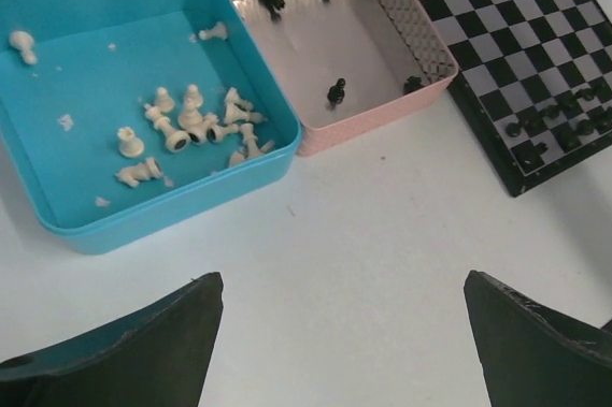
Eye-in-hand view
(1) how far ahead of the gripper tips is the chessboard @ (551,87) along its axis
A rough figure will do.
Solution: 335 millimetres
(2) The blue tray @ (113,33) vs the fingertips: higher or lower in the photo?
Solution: higher
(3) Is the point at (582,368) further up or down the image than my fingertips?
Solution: down
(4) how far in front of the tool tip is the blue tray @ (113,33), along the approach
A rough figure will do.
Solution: 270 millimetres
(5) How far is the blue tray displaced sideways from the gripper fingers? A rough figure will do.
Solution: 197 millimetres left
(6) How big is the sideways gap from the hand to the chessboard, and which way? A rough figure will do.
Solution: 233 millimetres right
